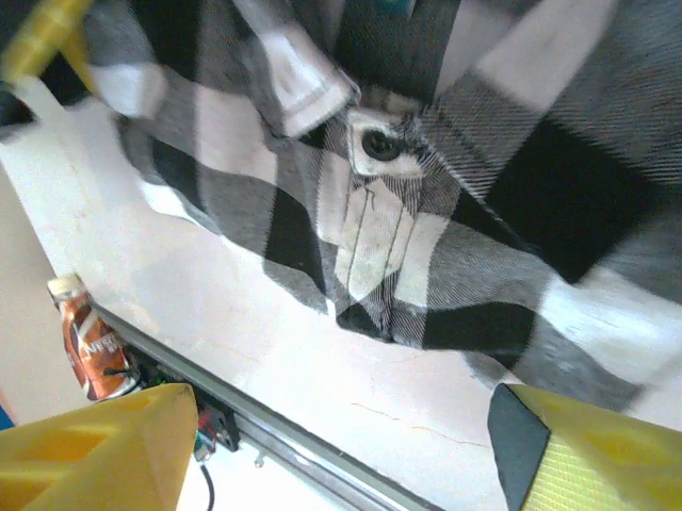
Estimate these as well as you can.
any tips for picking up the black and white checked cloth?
Pinch a fold or an edge of the cloth and lift slowly so it doesn't snag or bunch up.

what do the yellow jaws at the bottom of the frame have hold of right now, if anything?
Nothing, the jaws are apart with no object gripped between them.

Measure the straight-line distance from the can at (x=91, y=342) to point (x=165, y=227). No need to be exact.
It comes to 11 inches.

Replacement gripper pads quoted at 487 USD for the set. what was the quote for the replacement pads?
The set of replacement gripper pads was quoted at 487 USD.

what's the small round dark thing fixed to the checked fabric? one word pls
Button

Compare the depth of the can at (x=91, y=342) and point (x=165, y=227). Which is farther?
The can at (x=91, y=342) is the more distant one.

